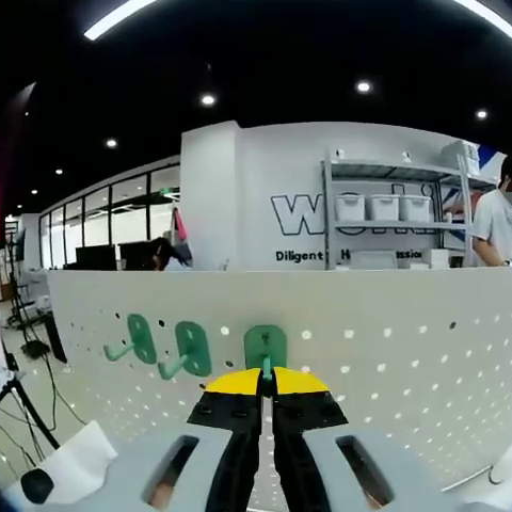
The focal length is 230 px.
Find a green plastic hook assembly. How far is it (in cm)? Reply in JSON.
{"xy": [266, 347], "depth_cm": 13.0}
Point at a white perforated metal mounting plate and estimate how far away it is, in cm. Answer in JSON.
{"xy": [381, 352], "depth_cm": 12.1}
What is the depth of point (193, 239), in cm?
249.1
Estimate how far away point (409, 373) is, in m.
0.119
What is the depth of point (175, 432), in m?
0.049
